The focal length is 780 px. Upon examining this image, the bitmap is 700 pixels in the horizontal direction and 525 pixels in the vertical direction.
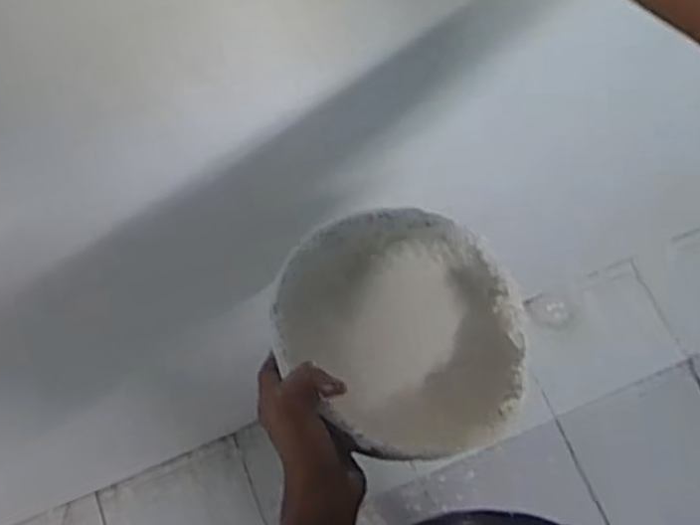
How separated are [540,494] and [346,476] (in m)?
1.033

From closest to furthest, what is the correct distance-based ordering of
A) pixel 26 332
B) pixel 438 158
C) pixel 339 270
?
pixel 339 270 → pixel 26 332 → pixel 438 158

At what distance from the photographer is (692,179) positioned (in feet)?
5.166

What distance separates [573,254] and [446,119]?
375 millimetres

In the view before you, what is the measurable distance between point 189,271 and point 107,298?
0.148 metres

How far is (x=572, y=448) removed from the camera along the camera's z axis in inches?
58.14

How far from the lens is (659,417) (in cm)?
149.6

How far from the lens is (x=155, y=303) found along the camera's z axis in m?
1.432

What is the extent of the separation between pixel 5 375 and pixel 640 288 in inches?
47.71

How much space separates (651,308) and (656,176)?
0.896 ft

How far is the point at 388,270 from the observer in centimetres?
64.2

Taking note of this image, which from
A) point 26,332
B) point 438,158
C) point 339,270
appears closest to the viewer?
point 339,270

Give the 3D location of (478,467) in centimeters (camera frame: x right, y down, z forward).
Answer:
(24.5, 39.0, 146.8)

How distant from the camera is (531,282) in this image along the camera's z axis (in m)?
1.573

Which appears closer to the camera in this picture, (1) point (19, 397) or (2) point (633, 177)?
(1) point (19, 397)

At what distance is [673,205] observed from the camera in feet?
5.191

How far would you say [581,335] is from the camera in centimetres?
155.0

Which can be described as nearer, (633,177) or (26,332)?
(26,332)

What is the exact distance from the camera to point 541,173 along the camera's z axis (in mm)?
1574

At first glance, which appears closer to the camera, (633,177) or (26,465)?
(26,465)

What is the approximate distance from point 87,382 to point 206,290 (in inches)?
10.56

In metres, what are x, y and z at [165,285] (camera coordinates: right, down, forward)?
(-0.336, 0.043, 1.425)

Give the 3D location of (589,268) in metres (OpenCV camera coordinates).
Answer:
(0.489, 0.013, 1.574)
